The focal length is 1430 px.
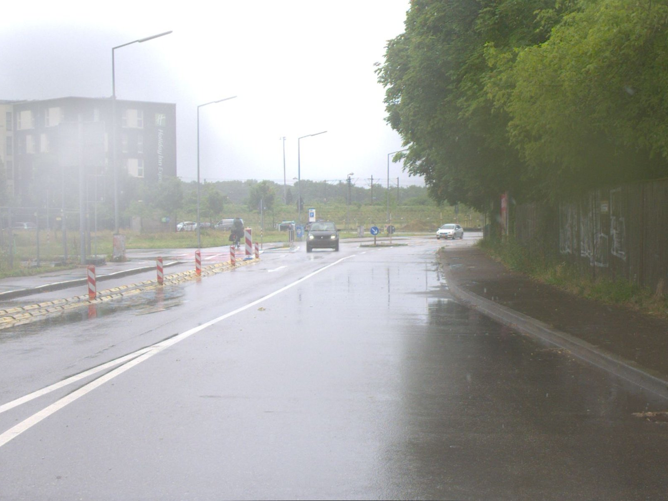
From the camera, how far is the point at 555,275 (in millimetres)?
32466

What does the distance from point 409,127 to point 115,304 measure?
493 inches

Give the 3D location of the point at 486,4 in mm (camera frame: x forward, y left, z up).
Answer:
(25706, -2733, 4385)

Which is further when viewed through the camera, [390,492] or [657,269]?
[657,269]

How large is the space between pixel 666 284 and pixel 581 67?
922 cm

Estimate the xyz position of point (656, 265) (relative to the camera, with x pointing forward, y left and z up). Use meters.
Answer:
(24.10, -5.43, -0.25)

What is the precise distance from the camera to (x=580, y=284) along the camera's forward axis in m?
27.9

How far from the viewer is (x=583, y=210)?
32.9 m

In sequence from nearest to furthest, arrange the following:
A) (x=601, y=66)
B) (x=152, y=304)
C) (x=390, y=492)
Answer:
(x=390, y=492) < (x=601, y=66) < (x=152, y=304)

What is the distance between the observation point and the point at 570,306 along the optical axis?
75.4 feet

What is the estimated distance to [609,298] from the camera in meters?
24.9

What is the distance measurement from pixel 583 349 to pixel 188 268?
26416mm

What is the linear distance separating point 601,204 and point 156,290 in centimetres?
1058

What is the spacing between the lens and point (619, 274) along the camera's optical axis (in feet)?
88.4

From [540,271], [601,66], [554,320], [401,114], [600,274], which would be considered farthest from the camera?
[401,114]

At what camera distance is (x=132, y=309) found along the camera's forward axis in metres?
28.7

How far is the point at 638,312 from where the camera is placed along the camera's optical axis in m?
21.6

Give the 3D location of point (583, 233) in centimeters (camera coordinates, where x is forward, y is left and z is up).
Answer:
(3307, -576, 39)

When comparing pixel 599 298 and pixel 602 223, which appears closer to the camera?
pixel 599 298

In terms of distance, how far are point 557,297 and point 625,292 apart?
5.60 feet

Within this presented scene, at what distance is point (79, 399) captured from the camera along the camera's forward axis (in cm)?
1198

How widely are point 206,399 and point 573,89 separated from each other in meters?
6.27

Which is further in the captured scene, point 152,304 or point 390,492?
point 152,304
